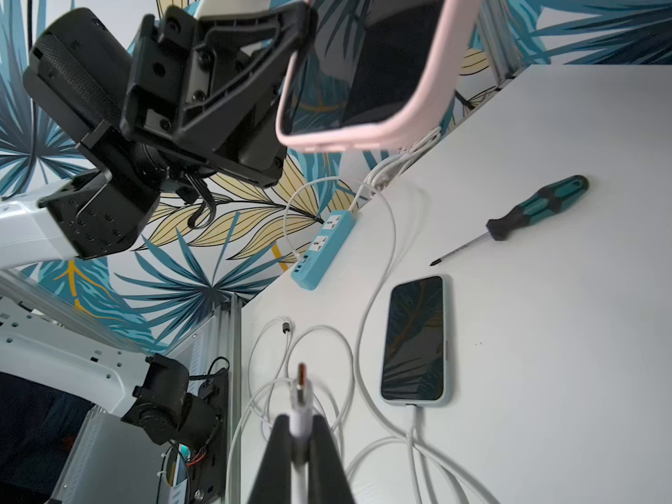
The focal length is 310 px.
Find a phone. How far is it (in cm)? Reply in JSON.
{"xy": [415, 370], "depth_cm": 32.9}
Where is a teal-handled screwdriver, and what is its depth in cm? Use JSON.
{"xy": [554, 197], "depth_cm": 32.7}
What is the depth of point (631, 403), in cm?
21.8
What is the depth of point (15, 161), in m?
0.550
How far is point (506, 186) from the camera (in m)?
0.414
